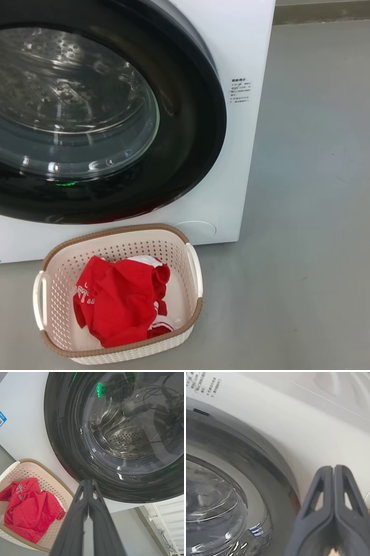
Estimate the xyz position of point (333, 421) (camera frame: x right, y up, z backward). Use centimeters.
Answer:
(8.0, 6.1, -39.0)

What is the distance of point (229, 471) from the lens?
0.414 metres

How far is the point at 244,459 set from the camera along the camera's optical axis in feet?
1.252

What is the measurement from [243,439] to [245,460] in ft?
0.095

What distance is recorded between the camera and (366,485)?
1.571 feet

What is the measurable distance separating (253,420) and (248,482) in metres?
0.099

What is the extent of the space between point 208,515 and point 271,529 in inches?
5.40

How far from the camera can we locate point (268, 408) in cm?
36.8

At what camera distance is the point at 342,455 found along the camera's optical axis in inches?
16.82

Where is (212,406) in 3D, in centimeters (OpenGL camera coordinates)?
(-8.2, 7.4, -36.5)

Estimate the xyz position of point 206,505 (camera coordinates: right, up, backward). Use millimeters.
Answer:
(-127, -75, -542)

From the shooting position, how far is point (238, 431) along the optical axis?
384 millimetres

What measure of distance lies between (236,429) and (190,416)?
62 millimetres

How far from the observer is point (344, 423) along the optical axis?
39.8cm

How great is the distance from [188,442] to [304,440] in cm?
15.5

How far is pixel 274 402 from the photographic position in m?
0.364

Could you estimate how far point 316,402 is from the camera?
1.329 ft
